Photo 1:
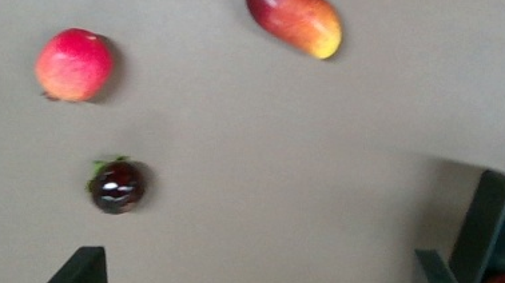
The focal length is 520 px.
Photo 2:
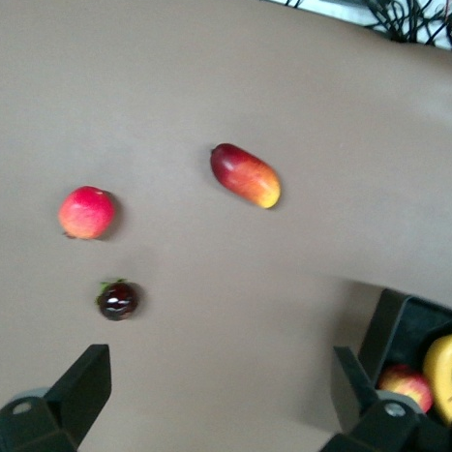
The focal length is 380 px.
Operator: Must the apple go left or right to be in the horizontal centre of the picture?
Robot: right
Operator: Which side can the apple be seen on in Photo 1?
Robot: left
